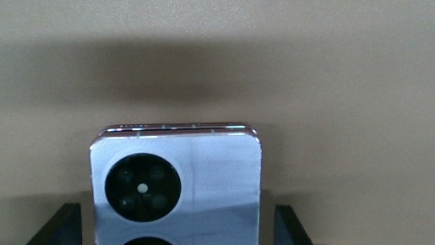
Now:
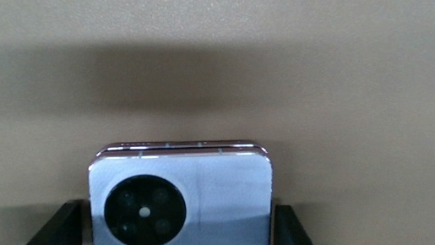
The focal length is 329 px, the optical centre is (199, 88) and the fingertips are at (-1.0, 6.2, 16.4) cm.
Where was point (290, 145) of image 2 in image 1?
[279, 128]
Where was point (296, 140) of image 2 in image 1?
[286, 123]
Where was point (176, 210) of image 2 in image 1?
[171, 186]
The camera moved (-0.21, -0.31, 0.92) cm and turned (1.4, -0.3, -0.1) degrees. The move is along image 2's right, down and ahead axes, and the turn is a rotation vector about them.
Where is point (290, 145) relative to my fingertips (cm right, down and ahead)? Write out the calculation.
Match in image 1: (279, 128)
Lens distortion: small
Corrected for the turn = (279, 128) rotated by (-1.4, 0.3, 0.1) degrees = (281, 136)
Shift in x = 281 - 290 = -9 px, too small to triangulate
Estimated depth: about 14.6 cm
Right of the camera = (x - centre x) * depth / focal length = (290 - 199) * 14.6 / 329 = 4.0 cm
Down from the camera = (y - centre y) * depth / focal length = (145 - 88) * 14.6 / 329 = 2.5 cm
Offset = (right, down, depth) - fingertips = (4.0, 2.5, 14.6) - (-1.0, 6.2, 16.4) = (5.0, -3.7, -1.8) cm
Would closing now pinch that exact spot? no
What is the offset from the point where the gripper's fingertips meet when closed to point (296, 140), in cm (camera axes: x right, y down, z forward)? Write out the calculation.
Match in image 1: (286, 123)
Lens distortion: small
Corrected for the turn = (286, 123) rotated by (-1.4, 0.3, 0.1) degrees = (288, 131)
Shift in y = 131 - 140 = -9 px, too small to triangulate
Estimated depth: about 14.5 cm
Right of the camera = (x - centre x) * depth / focal length = (296 - 199) * 14.5 / 329 = 4.3 cm
Down from the camera = (y - centre y) * depth / focal length = (140 - 88) * 14.5 / 329 = 2.3 cm
Offset = (right, down, depth) - fingertips = (4.3, 2.3, 14.5) - (-1.0, 6.2, 16.4) = (5.3, -3.9, -1.9) cm
Would closing now pinch that exact spot? no
